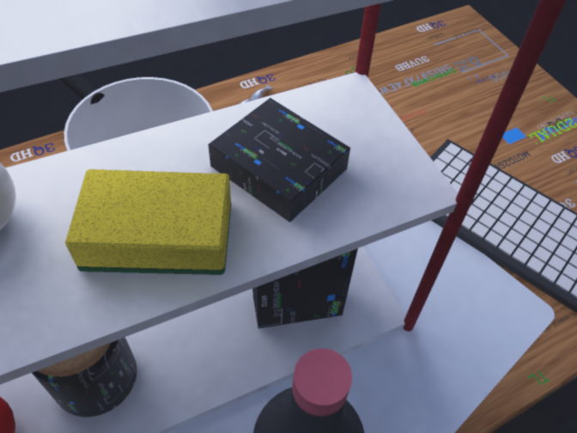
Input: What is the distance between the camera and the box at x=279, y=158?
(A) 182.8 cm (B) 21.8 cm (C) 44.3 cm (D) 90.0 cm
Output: C
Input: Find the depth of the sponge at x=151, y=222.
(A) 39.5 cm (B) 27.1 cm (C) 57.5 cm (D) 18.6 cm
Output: A
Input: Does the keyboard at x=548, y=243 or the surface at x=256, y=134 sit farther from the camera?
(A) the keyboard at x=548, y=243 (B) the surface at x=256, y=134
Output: A
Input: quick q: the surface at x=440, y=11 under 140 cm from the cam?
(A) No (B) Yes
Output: A
